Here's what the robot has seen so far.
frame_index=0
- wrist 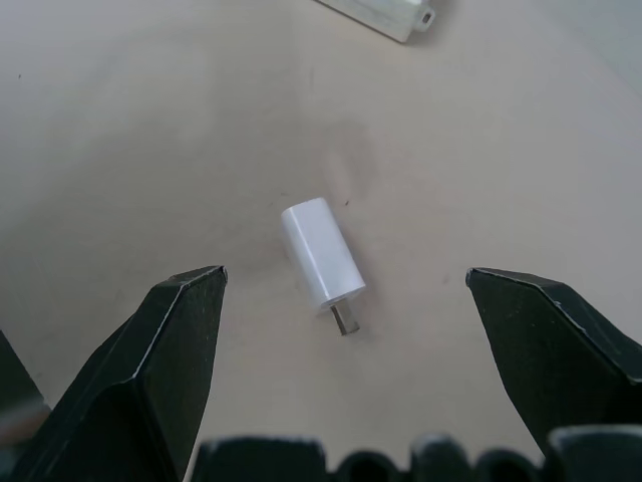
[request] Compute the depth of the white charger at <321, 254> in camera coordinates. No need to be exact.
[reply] 17 centimeters
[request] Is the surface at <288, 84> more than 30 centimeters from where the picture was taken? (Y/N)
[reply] N
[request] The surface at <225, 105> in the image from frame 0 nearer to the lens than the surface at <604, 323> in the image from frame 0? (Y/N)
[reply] N
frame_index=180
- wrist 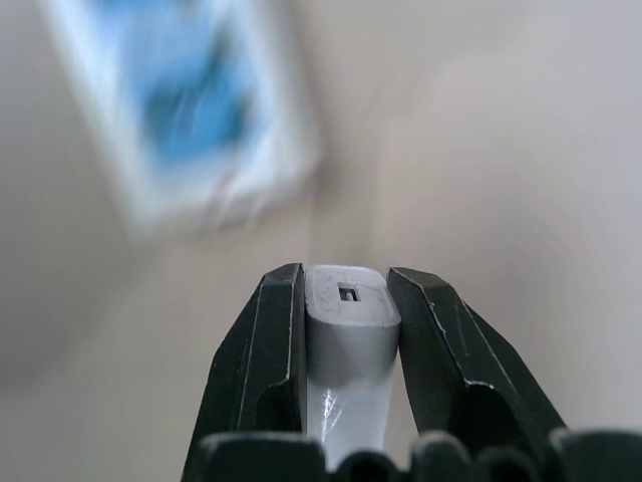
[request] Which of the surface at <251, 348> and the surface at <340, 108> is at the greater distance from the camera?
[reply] the surface at <340, 108>
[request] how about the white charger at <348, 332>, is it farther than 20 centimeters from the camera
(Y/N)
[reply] N
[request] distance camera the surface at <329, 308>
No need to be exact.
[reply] 9 centimeters
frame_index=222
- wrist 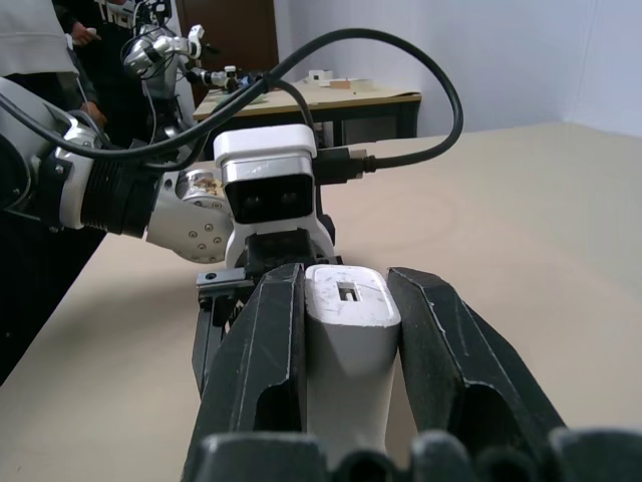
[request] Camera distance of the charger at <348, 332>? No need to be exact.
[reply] 8 centimeters
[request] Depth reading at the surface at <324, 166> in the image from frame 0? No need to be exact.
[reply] 22 centimeters
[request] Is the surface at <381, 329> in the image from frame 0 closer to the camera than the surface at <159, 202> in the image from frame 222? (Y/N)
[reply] Y
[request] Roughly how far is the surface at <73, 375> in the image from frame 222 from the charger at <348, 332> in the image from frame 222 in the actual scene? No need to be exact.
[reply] 22 centimeters
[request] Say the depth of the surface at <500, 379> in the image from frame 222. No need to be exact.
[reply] 6 centimeters
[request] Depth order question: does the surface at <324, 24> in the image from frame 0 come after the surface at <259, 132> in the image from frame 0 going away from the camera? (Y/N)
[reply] Y
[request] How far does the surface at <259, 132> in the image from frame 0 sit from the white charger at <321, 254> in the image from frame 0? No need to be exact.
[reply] 9 centimeters
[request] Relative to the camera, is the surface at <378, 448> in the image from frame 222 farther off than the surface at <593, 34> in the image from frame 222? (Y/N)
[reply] N
